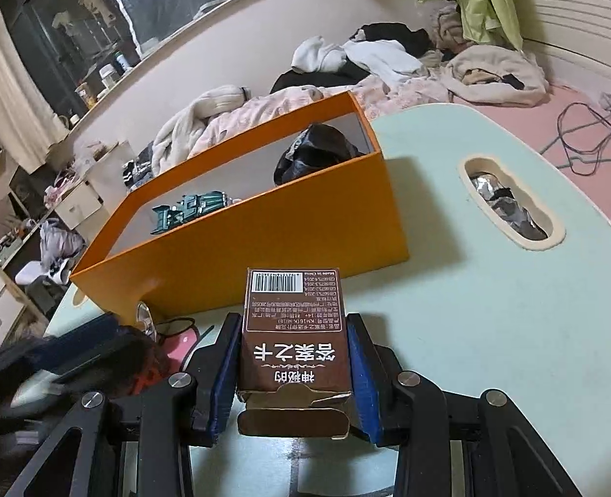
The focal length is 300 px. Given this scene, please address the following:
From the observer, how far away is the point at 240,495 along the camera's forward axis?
9.6cm

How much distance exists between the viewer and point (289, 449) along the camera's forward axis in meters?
0.108

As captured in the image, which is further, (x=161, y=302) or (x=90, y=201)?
(x=90, y=201)

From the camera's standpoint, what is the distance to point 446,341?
11.6cm

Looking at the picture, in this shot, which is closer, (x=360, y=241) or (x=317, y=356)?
(x=317, y=356)

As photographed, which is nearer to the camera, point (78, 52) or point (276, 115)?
point (276, 115)

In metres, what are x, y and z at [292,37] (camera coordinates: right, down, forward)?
(-0.045, -0.885, 1.045)

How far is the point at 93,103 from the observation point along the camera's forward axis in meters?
1.268

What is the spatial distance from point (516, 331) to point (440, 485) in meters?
0.089

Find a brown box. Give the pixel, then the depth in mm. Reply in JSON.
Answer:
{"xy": [292, 338], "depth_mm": 103}

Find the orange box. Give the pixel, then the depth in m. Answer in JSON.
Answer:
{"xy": [253, 242], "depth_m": 0.149}

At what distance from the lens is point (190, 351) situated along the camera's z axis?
17.2 centimetres

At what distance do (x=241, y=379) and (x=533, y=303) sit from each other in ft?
0.419

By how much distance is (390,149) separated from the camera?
0.834 ft

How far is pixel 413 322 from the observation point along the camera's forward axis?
131 millimetres

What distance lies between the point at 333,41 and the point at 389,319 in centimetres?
127.7

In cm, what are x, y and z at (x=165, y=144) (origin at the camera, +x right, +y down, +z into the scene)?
(-59.5, -44.7, 113.7)

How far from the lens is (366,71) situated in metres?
0.860

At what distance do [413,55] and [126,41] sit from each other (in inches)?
55.06
